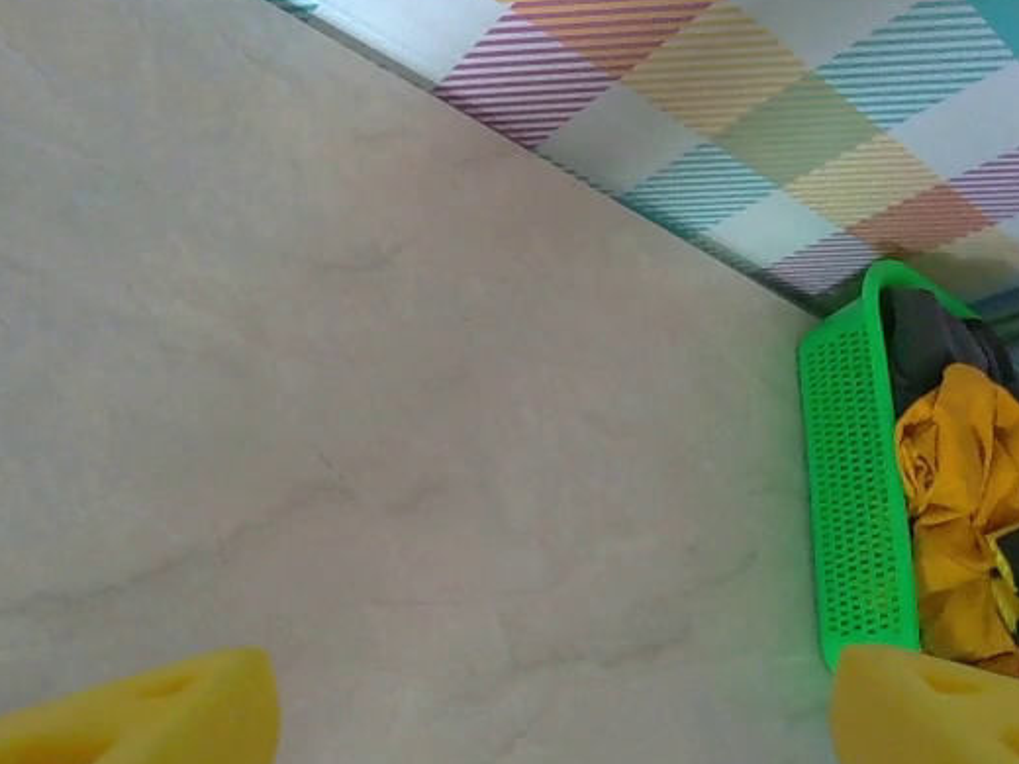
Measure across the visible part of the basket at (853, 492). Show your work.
Physical size ~ 33.9 cm
Opposite edges: (829, 666), (901, 263)
Size in the image = sqrt((901 - 829)**2 + (666 - 263)**2) = 409 px
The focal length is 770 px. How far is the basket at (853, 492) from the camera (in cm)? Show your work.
Distance from the camera = focal length * physical size / size in the image = 770 * 33.9 / 409 = 63.8 cm
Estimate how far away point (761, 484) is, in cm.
61.8
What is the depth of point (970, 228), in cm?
64.7
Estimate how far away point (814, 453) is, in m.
0.651
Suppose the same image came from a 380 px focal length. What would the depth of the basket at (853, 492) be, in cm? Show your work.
Distance from the camera = focal length * physical size / size in the image = 380 * 33.9 / 409 = 31.5 cm
